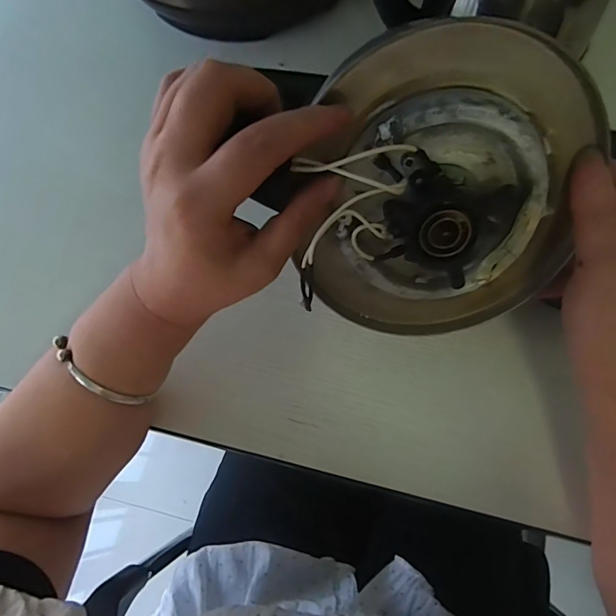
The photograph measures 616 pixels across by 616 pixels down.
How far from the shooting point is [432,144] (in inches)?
8.03

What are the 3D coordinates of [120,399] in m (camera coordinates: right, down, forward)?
(-0.112, 0.059, 0.264)

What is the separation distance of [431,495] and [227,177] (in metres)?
0.238

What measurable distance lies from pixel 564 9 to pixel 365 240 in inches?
10.62

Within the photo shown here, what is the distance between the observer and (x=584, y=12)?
0.339m

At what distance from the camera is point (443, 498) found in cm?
27.7

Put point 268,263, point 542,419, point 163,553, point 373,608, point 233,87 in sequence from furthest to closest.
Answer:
point 163,553 > point 373,608 > point 542,419 > point 268,263 > point 233,87

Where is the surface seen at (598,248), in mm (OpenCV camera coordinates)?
(134, -25, 191)

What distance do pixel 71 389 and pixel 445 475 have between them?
0.242m

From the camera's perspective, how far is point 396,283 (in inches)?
9.44

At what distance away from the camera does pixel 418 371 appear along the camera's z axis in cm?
30.7

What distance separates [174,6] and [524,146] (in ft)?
1.217

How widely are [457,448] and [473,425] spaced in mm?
20

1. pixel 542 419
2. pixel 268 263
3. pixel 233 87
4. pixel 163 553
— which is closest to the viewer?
pixel 233 87

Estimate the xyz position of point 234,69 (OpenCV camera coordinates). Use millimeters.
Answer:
(-28, -94, 187)

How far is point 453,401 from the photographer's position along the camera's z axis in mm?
298

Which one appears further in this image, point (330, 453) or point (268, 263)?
point (330, 453)

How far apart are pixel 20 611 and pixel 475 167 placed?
1.023ft

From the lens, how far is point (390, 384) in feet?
1.001

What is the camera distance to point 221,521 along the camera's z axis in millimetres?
534

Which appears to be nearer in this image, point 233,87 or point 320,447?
point 233,87

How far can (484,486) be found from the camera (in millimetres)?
272

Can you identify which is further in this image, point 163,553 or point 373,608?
point 163,553
